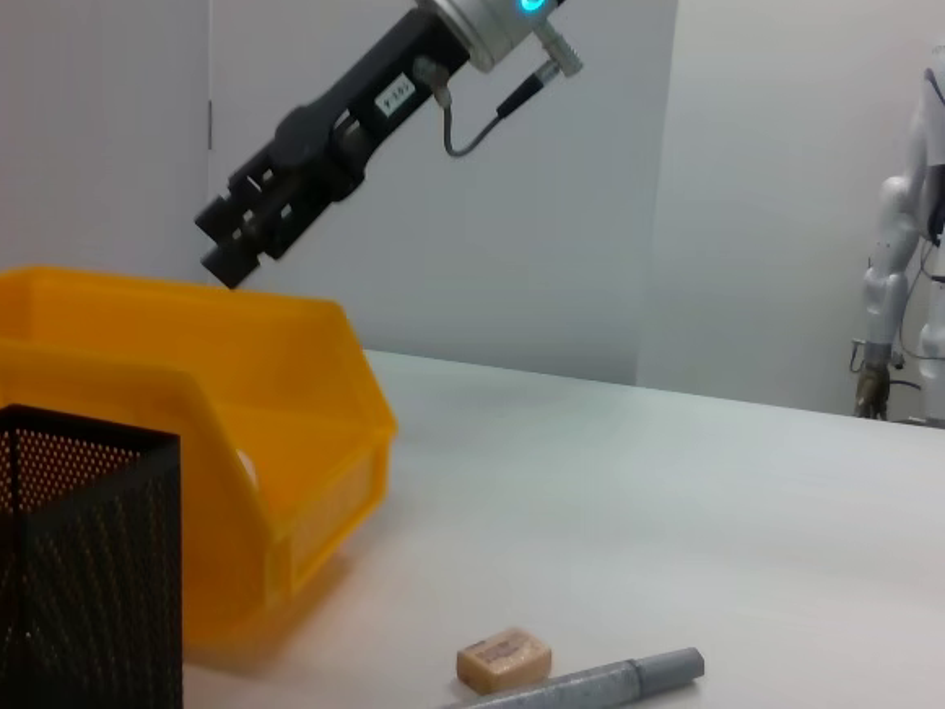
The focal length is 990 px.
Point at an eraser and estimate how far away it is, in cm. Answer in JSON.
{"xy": [513, 659], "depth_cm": 38.1}
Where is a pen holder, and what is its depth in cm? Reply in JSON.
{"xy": [43, 561], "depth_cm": 27.0}
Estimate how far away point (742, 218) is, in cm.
251.2
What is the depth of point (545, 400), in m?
0.750
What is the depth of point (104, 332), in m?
0.519
